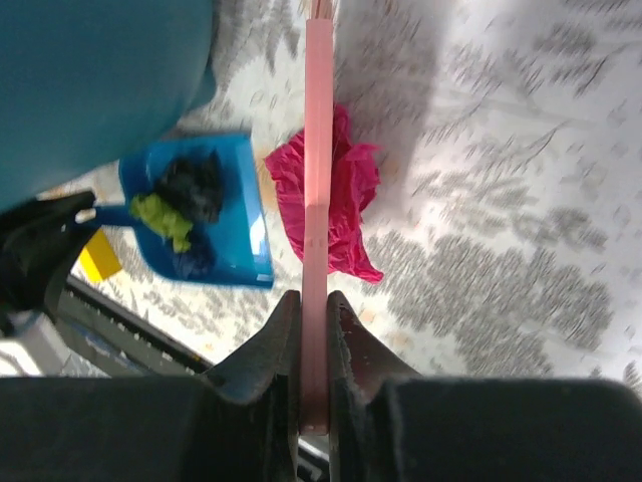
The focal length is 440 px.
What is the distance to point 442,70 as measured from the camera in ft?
0.74

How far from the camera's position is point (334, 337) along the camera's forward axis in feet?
0.33

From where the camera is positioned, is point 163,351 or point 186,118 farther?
point 163,351

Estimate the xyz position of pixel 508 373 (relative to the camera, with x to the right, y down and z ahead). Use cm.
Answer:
(12.4, 8.8, 28.7)

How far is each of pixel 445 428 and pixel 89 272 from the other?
484 mm

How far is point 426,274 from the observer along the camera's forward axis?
11.21 inches

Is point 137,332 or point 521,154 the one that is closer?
point 521,154

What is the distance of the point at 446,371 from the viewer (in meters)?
0.31

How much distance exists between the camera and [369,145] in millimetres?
255

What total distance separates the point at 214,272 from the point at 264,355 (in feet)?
0.96

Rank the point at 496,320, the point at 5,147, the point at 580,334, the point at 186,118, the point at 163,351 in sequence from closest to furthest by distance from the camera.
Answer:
the point at 5,147 → the point at 580,334 → the point at 496,320 → the point at 186,118 → the point at 163,351

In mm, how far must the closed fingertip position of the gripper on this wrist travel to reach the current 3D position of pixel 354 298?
177

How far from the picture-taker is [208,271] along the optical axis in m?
0.37

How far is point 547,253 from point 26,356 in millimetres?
294

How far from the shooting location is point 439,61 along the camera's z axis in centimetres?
22.5

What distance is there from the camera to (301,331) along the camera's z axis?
107 mm

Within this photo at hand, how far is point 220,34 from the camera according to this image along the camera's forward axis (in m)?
0.28

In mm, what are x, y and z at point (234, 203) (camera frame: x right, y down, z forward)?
(-67, -29, 336)

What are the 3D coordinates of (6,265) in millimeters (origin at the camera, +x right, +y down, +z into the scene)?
(-197, 15, 267)

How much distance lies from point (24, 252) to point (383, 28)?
26.9 cm

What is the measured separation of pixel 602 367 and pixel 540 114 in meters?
0.15

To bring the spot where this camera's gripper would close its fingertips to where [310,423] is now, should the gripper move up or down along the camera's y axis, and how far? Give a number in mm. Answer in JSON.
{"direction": "down", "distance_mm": 23}

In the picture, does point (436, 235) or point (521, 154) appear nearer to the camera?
point (521, 154)

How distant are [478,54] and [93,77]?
7.25 inches

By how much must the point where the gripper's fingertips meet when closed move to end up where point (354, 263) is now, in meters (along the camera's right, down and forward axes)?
(0.023, -0.006, 0.116)

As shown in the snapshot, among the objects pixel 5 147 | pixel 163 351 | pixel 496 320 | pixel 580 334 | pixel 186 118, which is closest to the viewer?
pixel 5 147

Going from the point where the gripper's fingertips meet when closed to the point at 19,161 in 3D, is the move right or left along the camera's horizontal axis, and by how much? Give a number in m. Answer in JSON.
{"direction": "left", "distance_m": 0.130}
